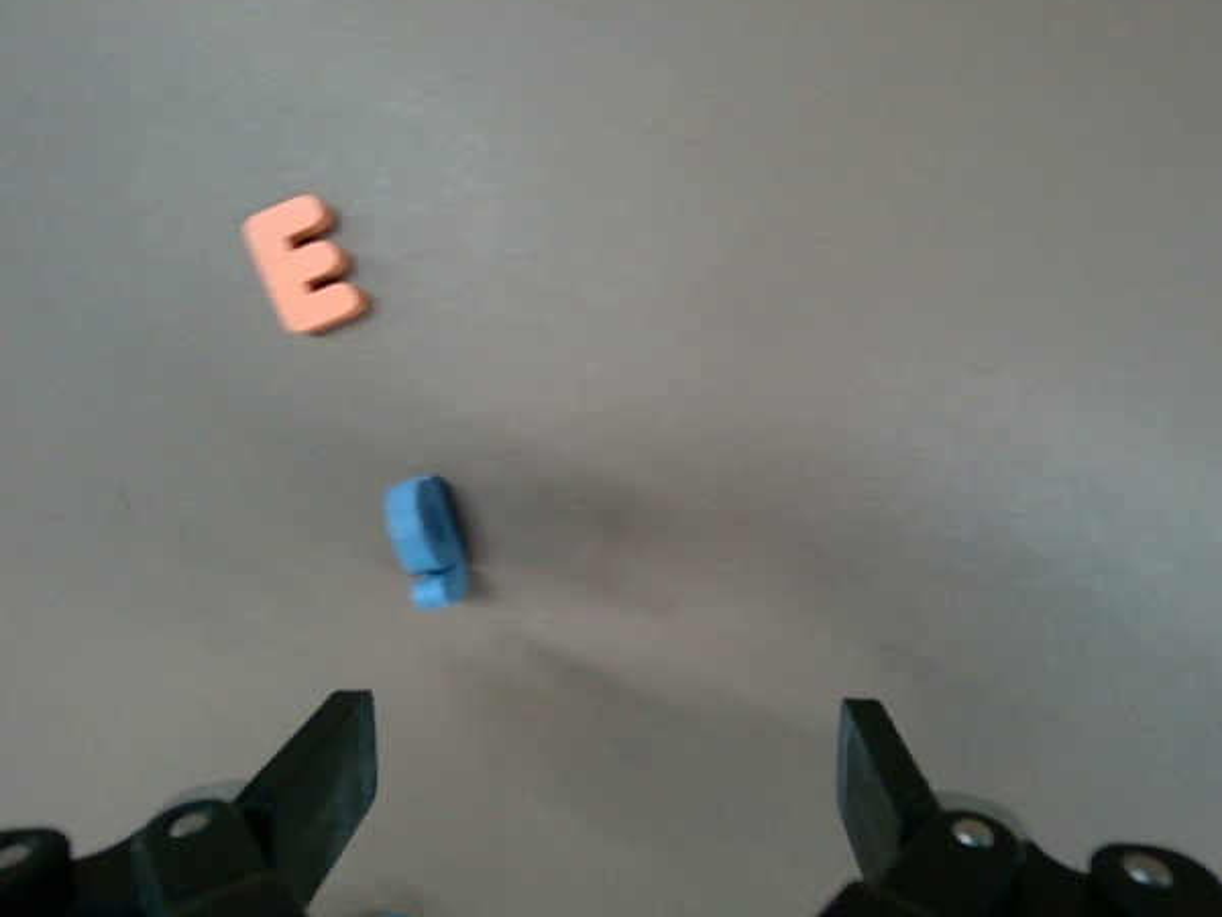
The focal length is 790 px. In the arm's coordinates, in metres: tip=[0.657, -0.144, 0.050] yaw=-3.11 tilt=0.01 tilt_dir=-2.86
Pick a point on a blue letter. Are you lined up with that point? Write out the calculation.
Blue letter: pixel (426, 541)
Where the gripper would land: (618, 643)
Error right in the image ≈ -0.047 m
Error up in the image ≈ 0.034 m
Image right, in the arm's axes = (cos(yaw), sin(yaw)) = (cos(-3.11), sin(-3.11)) = (-1.000, -0.032)
Image up, in the arm's axes = (-sin(yaw), cos(yaw)) = (0.032, -1.000)
Move = error right × image right + error up × image up = -0.047 × (-1.000, -0.032) + 0.034 × (0.032, -1.000) = (0.048, -0.032) m
Target = tip + move = (0.657, -0.144) + (0.048, -0.032) = (0.705, -0.176) m
Distance to move = √(0.048² + (-0.032)²) = 0.058 m
Lined up (within 0.02 m)? 0.058 ≥ 0.02, so no
